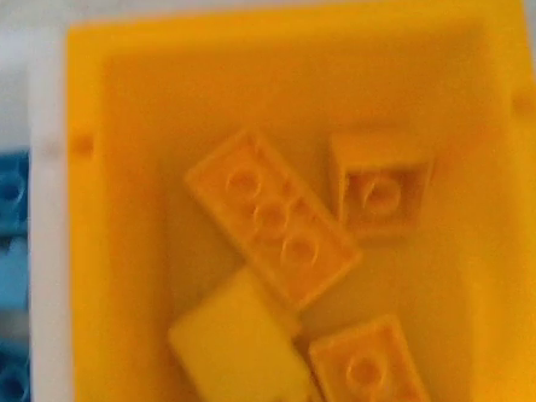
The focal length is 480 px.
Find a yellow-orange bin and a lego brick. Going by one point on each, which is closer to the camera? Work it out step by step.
Yellow-orange bin: at (433, 65), depth ≈ 13.2 cm
Lego brick: at (246, 186), depth ≈ 16.9 cm
Depths: 13.2 < 16.9
Closer: yellow-orange bin
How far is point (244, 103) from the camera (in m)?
0.149
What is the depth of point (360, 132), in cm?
17.0
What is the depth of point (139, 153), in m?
0.155
